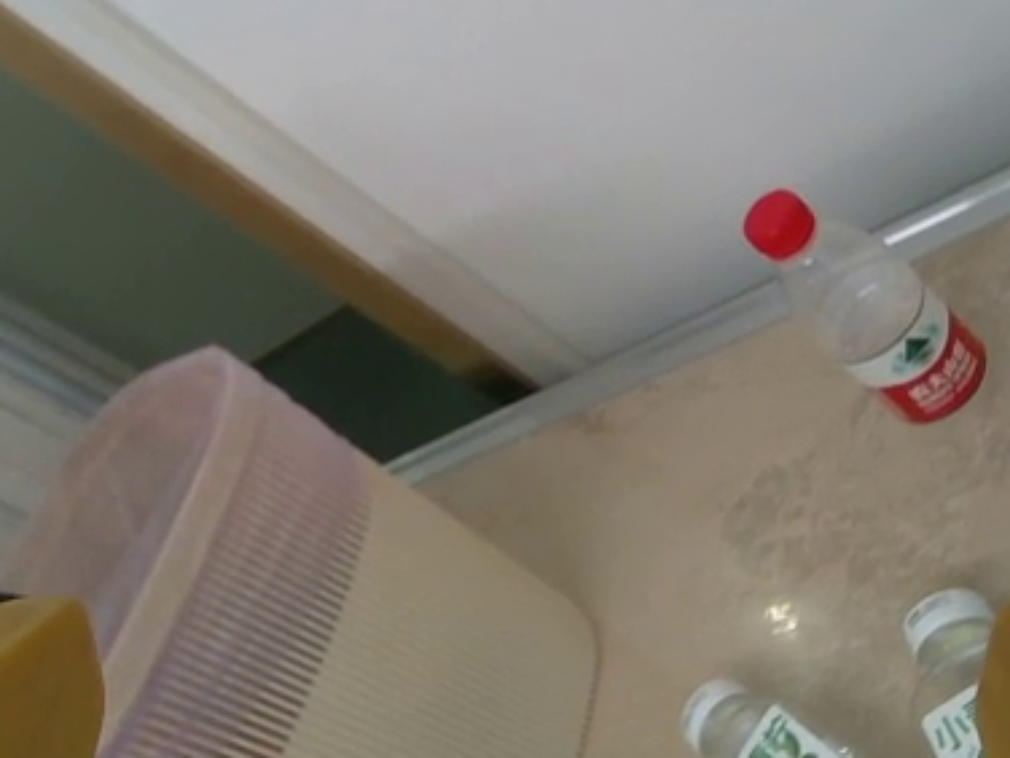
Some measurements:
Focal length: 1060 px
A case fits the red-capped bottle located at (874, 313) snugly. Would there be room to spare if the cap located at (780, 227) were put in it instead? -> yes
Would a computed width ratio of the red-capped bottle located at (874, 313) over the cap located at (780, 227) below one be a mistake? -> yes
